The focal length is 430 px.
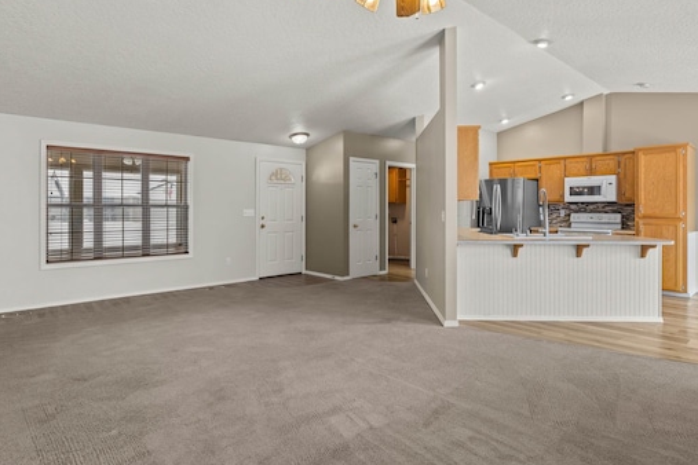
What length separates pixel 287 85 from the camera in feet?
15.9

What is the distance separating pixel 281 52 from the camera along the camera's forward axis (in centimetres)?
406

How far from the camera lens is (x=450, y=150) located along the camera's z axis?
14.1 ft

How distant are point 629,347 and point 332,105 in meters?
4.15

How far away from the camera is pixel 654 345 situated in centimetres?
370

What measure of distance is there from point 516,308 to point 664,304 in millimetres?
2215

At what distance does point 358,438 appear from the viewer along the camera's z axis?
7.40 ft

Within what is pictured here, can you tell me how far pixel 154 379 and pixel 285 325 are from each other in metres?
1.52

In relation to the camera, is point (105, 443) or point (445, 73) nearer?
point (105, 443)

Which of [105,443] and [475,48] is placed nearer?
[105,443]

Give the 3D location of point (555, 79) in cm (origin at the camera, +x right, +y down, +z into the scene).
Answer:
(273, -203, 563)

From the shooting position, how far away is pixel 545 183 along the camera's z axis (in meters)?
7.11

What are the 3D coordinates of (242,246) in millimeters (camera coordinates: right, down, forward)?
(-1681, 218, 6852)

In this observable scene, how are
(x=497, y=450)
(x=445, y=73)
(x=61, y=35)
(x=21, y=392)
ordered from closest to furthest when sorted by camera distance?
1. (x=497, y=450)
2. (x=21, y=392)
3. (x=61, y=35)
4. (x=445, y=73)

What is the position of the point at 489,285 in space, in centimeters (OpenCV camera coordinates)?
(145, 54, 452)

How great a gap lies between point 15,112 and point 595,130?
25.5 ft

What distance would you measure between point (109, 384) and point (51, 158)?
3.42 m

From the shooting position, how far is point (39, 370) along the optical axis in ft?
10.3

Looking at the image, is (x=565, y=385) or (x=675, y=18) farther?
(x=675, y=18)

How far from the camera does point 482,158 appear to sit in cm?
821

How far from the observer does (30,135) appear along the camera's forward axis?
16.0 feet

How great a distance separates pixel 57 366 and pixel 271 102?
3.51 m

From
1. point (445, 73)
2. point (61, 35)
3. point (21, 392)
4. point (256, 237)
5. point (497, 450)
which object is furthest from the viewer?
point (256, 237)
